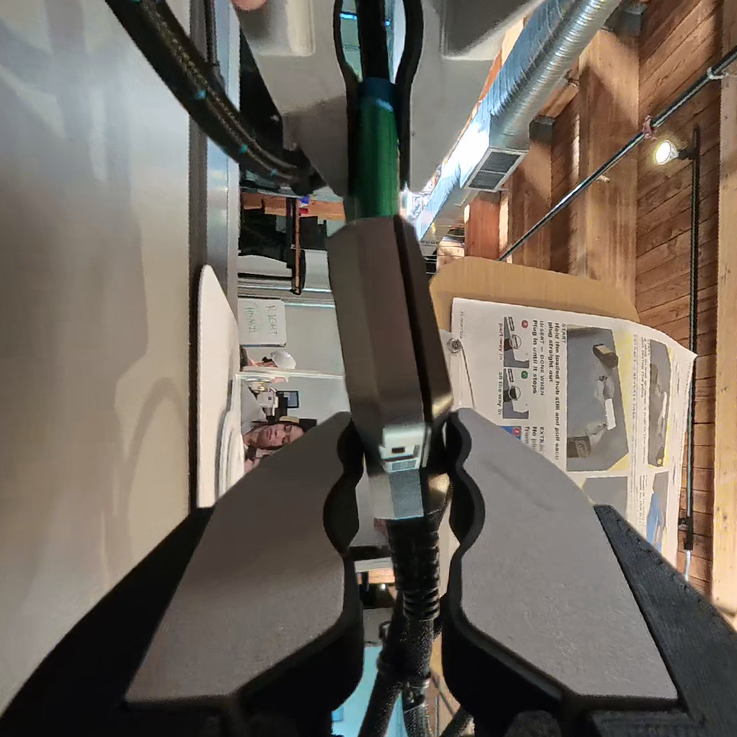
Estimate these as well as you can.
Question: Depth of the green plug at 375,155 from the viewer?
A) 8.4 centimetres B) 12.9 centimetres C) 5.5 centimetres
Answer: B

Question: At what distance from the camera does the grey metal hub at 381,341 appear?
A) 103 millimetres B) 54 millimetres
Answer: A

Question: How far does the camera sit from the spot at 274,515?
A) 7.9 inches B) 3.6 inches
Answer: B

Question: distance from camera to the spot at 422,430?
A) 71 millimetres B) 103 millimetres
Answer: B

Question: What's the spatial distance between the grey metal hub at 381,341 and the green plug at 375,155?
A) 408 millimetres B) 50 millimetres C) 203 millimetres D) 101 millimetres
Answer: B

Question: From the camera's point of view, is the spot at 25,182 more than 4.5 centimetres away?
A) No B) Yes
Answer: B

